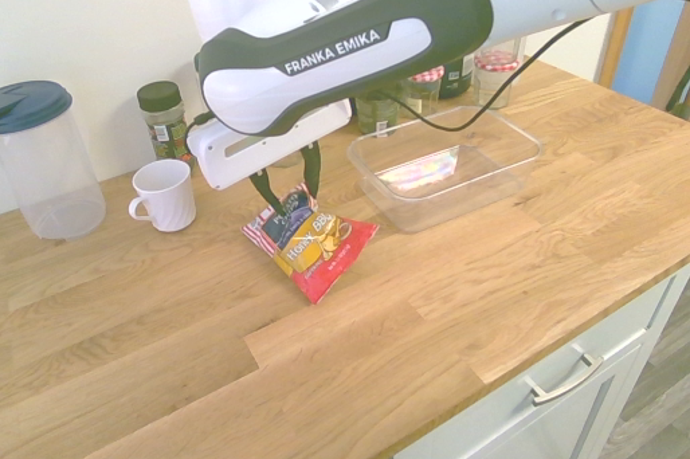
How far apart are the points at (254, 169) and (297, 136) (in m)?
0.066
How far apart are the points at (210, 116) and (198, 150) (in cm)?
4.3
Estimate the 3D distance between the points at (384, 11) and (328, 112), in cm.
31.8
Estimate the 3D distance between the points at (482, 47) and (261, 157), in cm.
34.6
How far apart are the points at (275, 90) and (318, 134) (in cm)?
25.6
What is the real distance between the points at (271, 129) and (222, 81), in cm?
5.6
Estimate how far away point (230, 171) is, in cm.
62.6
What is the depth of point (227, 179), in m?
0.630
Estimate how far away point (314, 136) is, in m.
0.661
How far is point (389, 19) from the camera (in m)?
0.336
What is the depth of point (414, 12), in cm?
32.7
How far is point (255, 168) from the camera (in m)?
0.644
